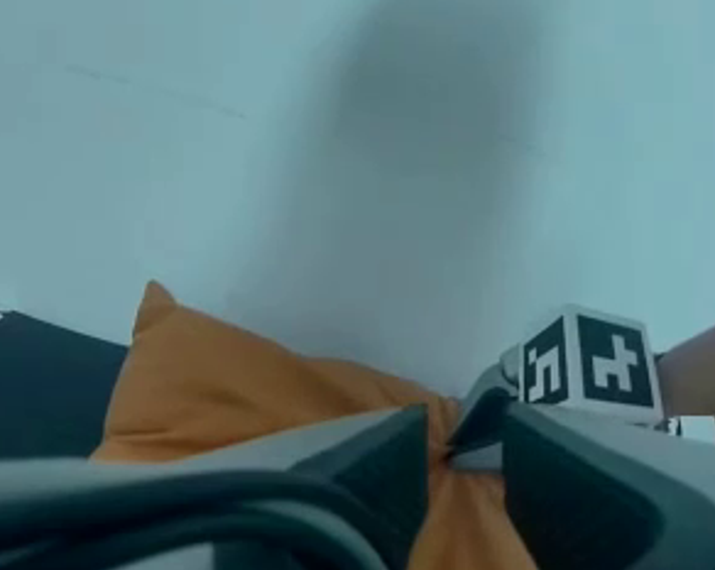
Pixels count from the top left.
<question>Would you say pixel (674,370) is behind pixel (566,99), depth-wise, from the camera's view? Answer yes or no.</question>
<answer>no</answer>
<question>Find the depth of the marker cube at (586,363). (Unit: cm)</question>
<answer>18.0 centimetres</answer>
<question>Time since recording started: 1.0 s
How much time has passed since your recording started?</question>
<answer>1.0 s</answer>
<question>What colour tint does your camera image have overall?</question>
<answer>A bluish-green tint</answer>
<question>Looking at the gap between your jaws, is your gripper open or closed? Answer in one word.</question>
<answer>Open</answer>
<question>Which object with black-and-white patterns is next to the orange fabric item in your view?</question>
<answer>A cube with square markers</answer>
<question>Which lies at a shorter distance from the camera: pixel (226,272) or pixel (703,282)?</question>
<answer>pixel (226,272)</answer>
